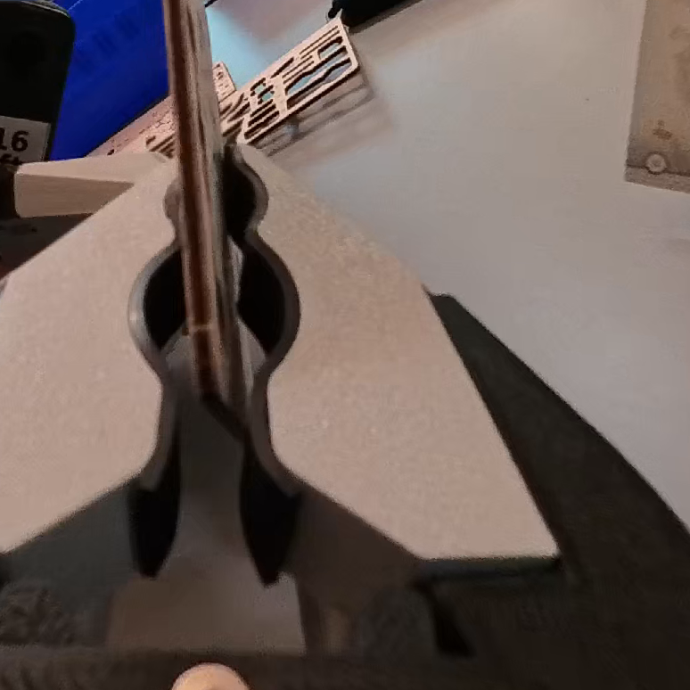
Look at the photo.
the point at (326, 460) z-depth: 0.076 m
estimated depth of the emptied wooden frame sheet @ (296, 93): 0.383 m
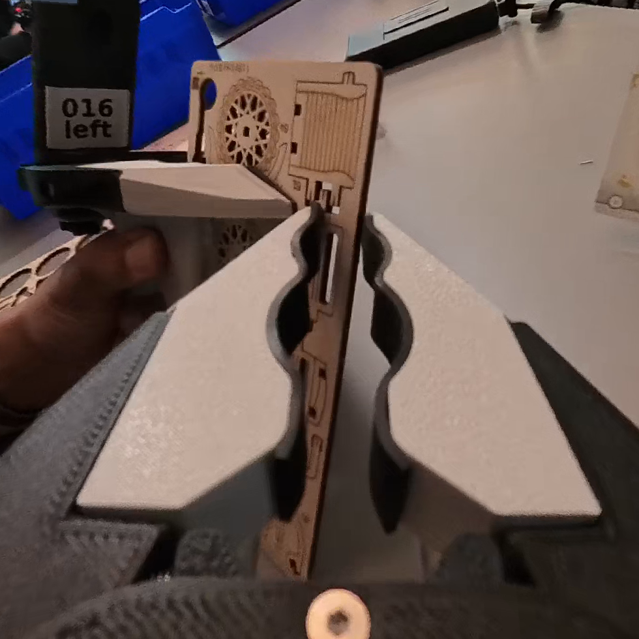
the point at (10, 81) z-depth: 0.626 m
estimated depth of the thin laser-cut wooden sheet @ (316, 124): 0.144 m
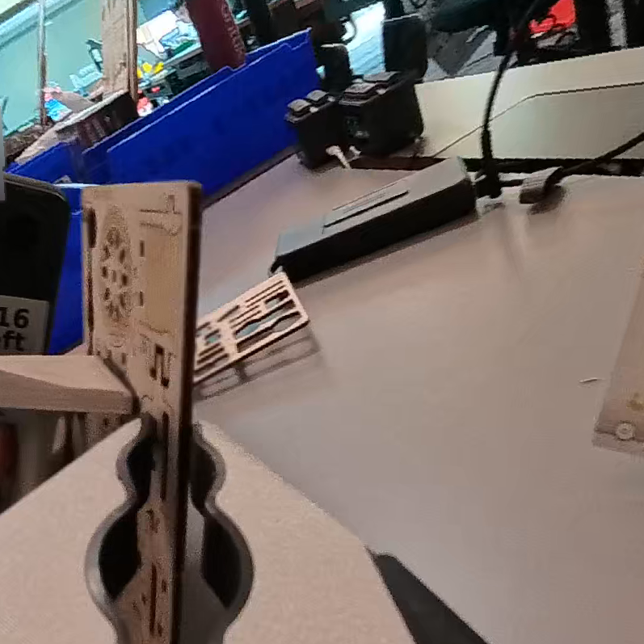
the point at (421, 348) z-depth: 0.341 m
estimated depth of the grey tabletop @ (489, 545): 0.215 m
